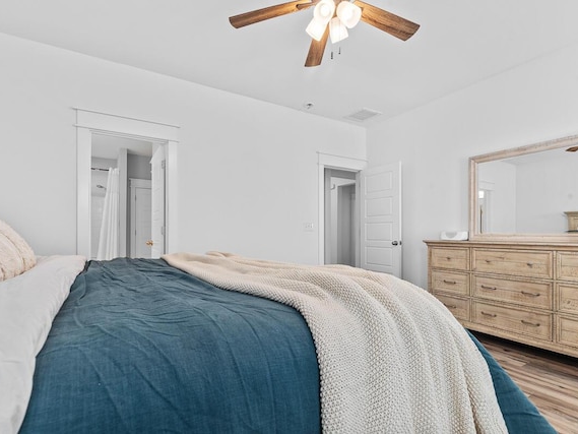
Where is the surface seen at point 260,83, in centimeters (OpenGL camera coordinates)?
(-31, 145, -370)

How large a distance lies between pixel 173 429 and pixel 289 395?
27 centimetres

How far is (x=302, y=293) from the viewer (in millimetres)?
1141

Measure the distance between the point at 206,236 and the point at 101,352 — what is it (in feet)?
9.73

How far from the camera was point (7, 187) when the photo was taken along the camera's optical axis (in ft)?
9.00

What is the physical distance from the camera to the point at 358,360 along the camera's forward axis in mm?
889

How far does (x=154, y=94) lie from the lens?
3.43 m

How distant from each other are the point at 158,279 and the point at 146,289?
27 cm

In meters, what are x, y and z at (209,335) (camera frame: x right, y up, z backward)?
(-0.19, -0.29, -0.83)

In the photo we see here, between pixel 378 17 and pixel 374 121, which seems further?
pixel 374 121

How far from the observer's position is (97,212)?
6071mm

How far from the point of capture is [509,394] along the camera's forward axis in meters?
1.10

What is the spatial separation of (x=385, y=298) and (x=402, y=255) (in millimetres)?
3669

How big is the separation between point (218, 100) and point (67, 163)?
167cm

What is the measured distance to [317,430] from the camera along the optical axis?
0.83 metres

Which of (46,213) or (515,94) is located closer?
(46,213)

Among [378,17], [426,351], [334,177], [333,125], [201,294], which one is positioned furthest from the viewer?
[334,177]

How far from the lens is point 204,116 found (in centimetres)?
372

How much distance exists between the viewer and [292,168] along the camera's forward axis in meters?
4.34

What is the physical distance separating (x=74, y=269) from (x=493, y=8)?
318 centimetres

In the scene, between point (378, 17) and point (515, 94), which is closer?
point (378, 17)

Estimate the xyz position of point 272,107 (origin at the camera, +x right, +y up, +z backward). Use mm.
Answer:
(-205, 1365, -4228)

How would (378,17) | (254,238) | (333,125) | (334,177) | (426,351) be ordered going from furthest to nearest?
1. (334,177)
2. (333,125)
3. (254,238)
4. (378,17)
5. (426,351)
